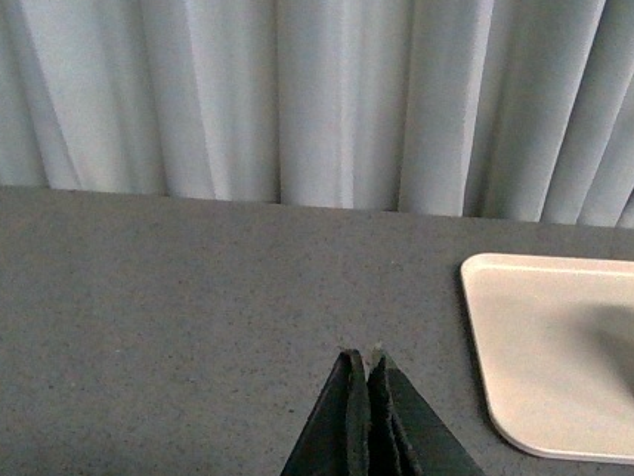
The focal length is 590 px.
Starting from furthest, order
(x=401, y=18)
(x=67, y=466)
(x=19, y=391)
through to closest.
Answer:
1. (x=401, y=18)
2. (x=19, y=391)
3. (x=67, y=466)

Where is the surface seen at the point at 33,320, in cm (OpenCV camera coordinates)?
(-23.3, 6.7, 47.7)

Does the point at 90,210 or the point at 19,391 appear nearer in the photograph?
the point at 19,391

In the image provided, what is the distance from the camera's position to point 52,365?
43.0cm

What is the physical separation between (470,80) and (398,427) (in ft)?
1.718

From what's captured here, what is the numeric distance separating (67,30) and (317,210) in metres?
0.312

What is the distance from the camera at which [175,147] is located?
635 mm

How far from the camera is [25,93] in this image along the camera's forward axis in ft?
1.982

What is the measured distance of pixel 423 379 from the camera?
430 mm

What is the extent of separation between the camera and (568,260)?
0.558 m

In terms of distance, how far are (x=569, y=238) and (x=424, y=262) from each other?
0.167 meters

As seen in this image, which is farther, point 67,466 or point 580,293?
point 580,293

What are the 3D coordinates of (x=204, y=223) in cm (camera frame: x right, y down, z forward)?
(-12.0, -1.5, 62.9)

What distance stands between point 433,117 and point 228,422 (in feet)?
1.172

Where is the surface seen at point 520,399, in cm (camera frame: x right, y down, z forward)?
(14.3, 11.3, 41.3)

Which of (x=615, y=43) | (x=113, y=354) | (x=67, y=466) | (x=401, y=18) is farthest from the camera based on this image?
(x=401, y=18)

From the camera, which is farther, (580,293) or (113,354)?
(580,293)

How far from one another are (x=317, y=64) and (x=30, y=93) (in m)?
0.297

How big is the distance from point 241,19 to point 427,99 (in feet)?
0.649

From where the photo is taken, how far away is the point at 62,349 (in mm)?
445

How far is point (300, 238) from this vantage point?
1.985ft

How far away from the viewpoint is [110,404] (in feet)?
1.307

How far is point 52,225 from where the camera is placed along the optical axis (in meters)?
0.616
